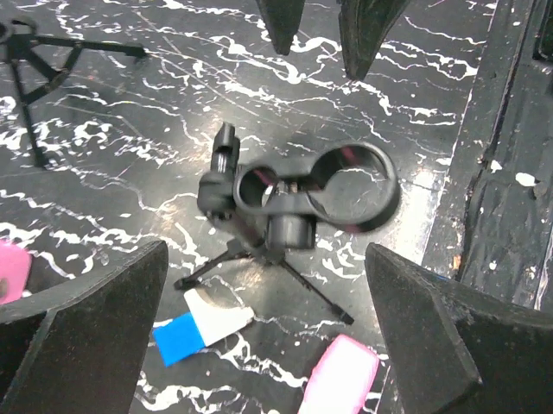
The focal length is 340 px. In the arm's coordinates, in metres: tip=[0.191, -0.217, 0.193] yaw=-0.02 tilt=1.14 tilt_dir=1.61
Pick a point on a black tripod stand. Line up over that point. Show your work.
Black tripod stand: pixel (18, 43)
Where the gripper would land: (287, 278)
Offset right in the image: about -0.251 m
Offset up in the image: about 0.213 m
Image right, in the arm's axes = (cos(yaw), sin(yaw)) = (cos(-0.02), sin(-0.02)) = (1.000, -0.020)
Image up, in the arm's axes = (-sin(yaw), cos(yaw)) = (0.020, 1.000)
Move = offset right * image right + offset up * image up = -0.251 * (1.000, -0.020) + 0.213 * (0.020, 1.000) = (-0.247, 0.218) m
New position = tip + move = (0.191, -0.217) + (-0.247, 0.218) = (-0.056, 0.001) m
Distance to move = sqrt((-0.247)^2 + 0.218^2) = 0.329 m
Lined up to begin with (within 0.02 m)? 0.329 >= 0.02, so no
